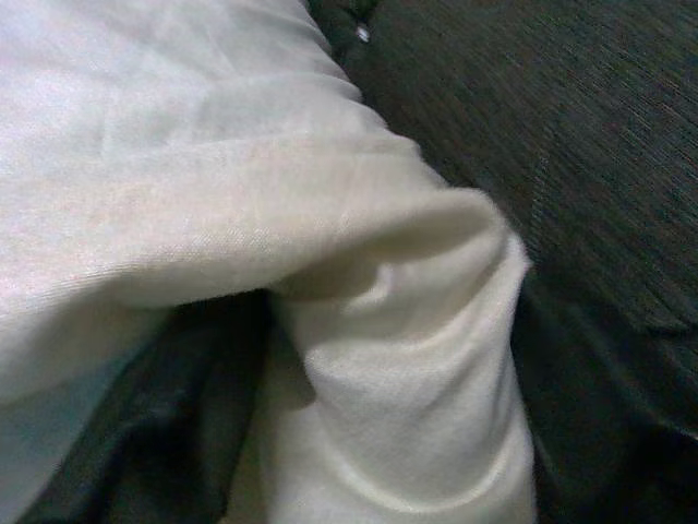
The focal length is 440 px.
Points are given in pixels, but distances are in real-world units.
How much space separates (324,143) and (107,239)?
38mm

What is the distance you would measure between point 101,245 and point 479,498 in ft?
0.219

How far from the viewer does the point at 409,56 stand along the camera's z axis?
277 millimetres

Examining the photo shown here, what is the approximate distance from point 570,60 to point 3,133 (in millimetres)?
195

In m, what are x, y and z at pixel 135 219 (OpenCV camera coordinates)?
(-0.031, -0.005, 0.063)

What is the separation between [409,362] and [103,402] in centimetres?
4.2

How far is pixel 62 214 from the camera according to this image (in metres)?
0.066

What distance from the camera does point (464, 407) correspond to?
6.7cm

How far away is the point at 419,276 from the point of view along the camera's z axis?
72mm

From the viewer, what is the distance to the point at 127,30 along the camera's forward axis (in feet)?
0.340

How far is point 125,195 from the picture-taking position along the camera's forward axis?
68 millimetres

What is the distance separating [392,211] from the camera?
0.228 feet

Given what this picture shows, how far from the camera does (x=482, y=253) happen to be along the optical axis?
7.8 cm

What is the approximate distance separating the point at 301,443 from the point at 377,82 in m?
0.277

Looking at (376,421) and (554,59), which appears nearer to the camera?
(376,421)

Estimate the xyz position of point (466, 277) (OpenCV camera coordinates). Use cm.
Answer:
(2.0, 0.4, 7.6)

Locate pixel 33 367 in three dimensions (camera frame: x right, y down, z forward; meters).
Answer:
(-0.043, 0.015, 0.060)

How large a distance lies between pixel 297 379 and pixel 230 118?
53 millimetres

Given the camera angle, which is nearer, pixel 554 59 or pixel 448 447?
pixel 448 447

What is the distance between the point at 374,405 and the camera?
2.65 inches

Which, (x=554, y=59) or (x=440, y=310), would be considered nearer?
(x=440, y=310)
